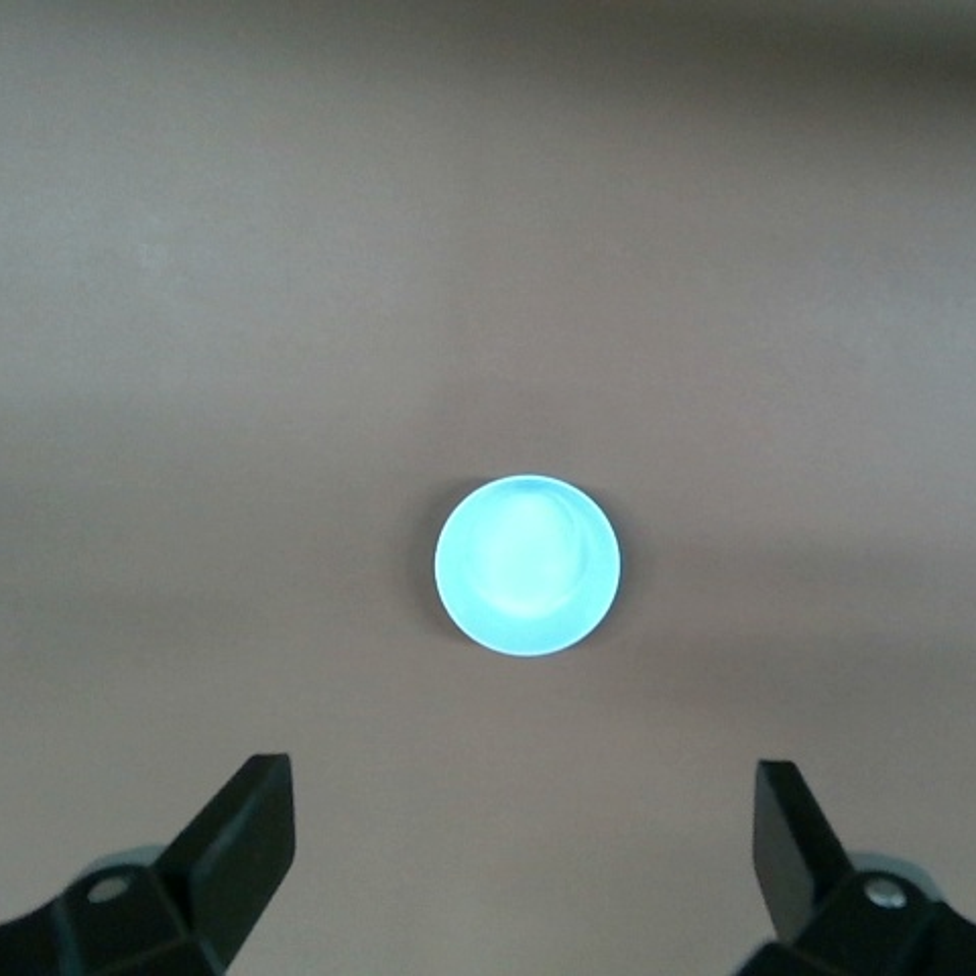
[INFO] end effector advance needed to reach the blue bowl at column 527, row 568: 38.8 cm
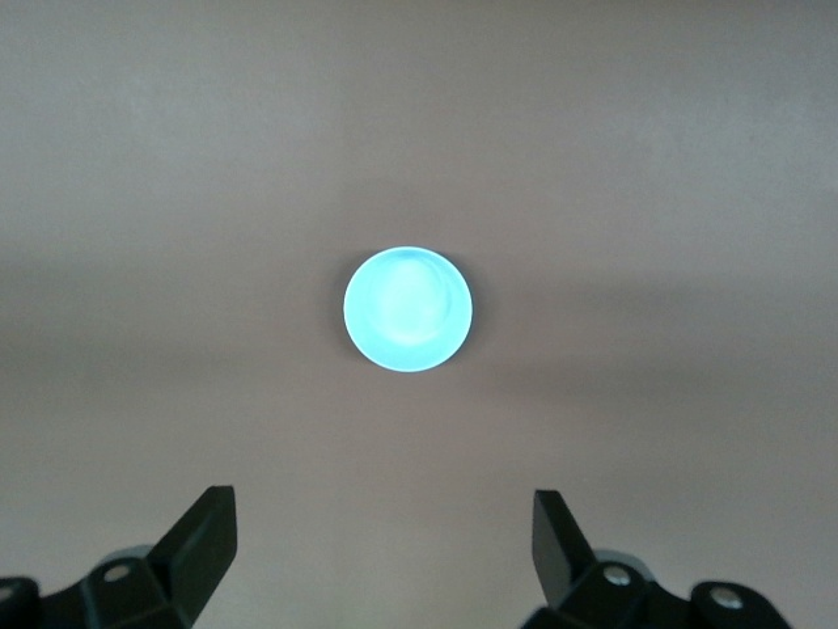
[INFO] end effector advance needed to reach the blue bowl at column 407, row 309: 35.7 cm
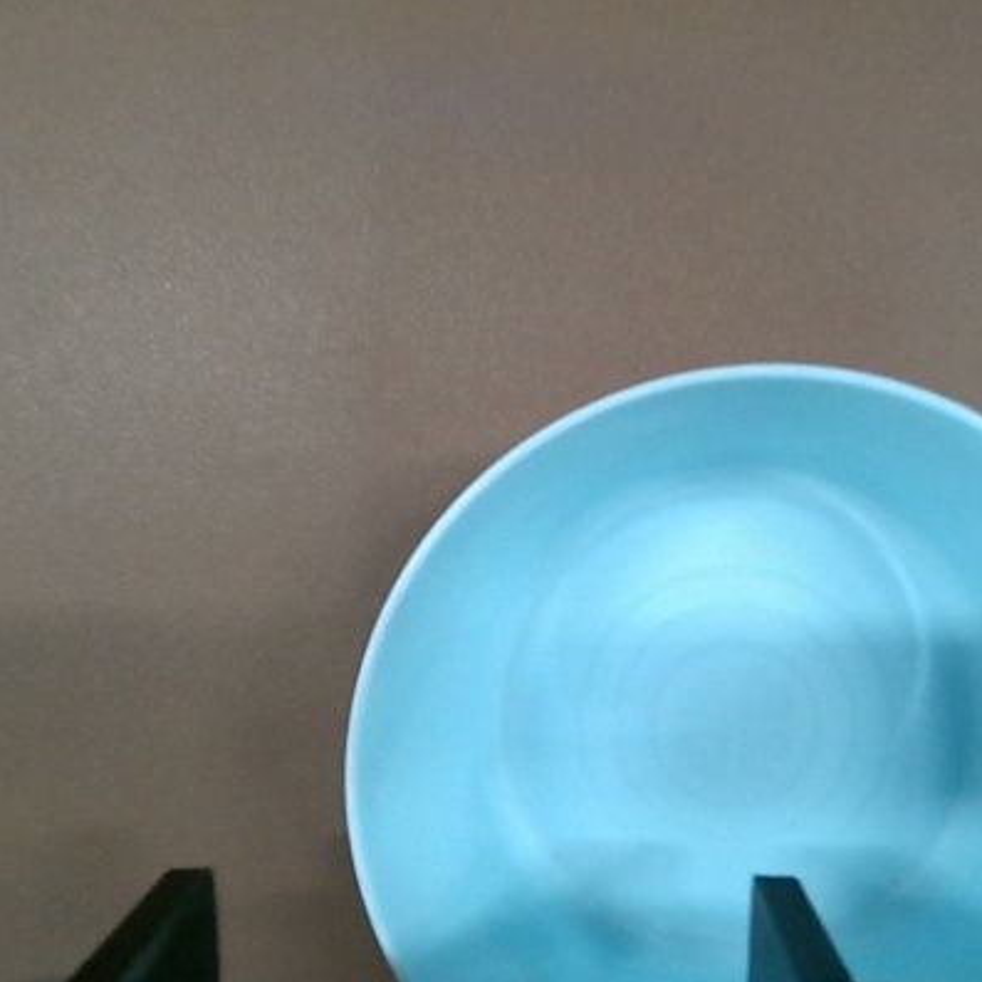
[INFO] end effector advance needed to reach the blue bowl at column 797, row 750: 1.4 cm
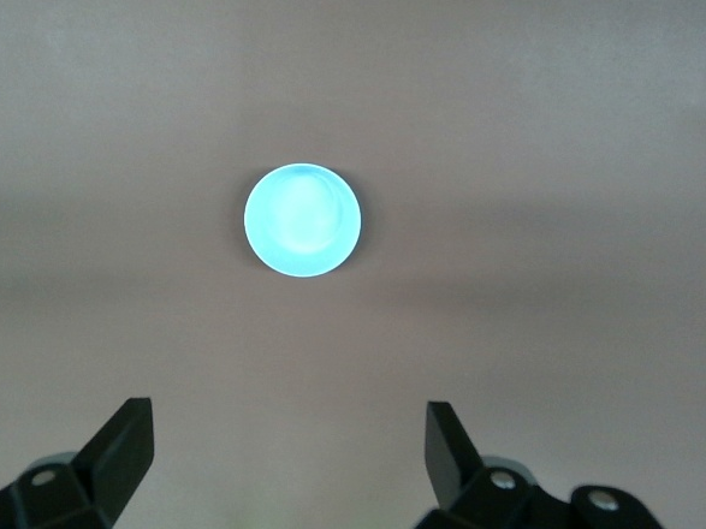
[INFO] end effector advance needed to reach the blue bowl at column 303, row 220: 36.5 cm
